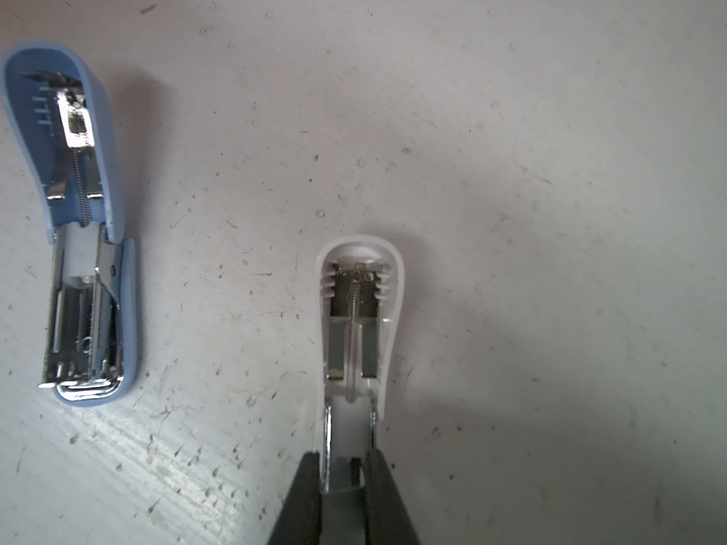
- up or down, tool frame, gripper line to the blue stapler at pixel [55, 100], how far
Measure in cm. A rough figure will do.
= up 9
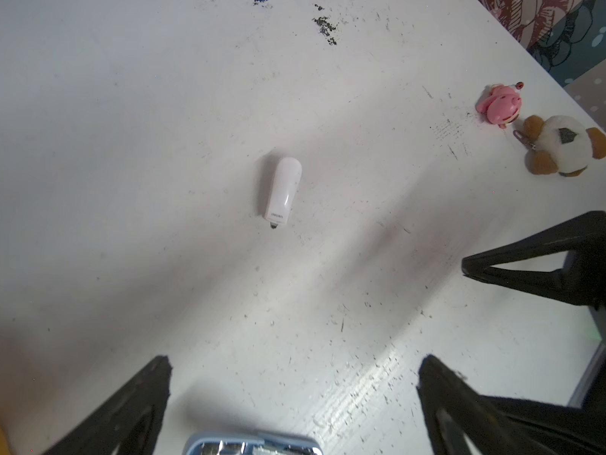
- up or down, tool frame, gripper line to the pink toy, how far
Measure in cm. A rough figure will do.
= up 6
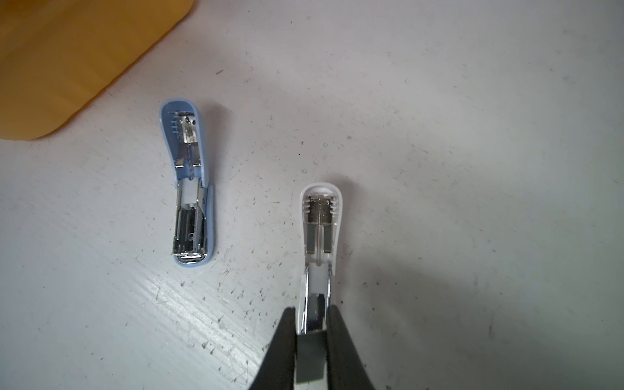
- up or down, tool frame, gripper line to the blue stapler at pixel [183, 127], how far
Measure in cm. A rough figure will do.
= up 5
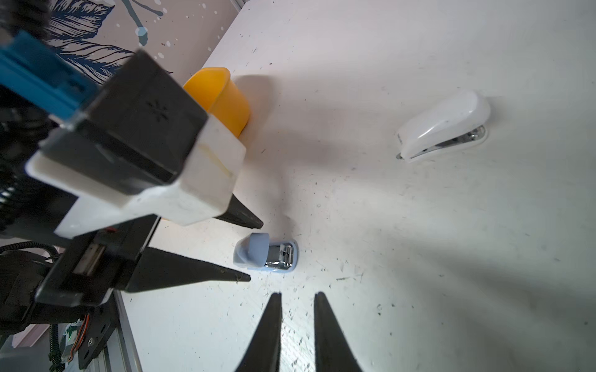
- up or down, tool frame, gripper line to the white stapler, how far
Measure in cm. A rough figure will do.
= up 5
